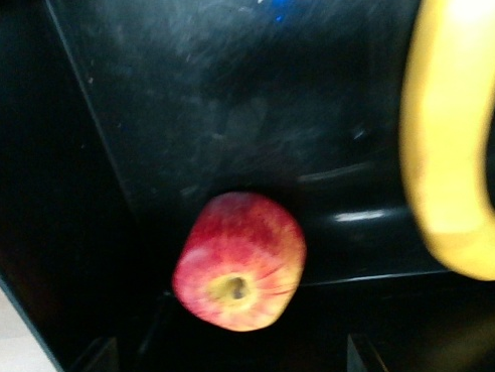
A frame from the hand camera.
Q1. A point one quarter of the way from the banana toward the red apple lies on which side of the banana, right or left?
(1) right (2) left
A1. (2)

Q2. Suppose the banana gets bumped rightward in the photo. Does that move it toward the centre?
(1) yes (2) no
A2. (2)

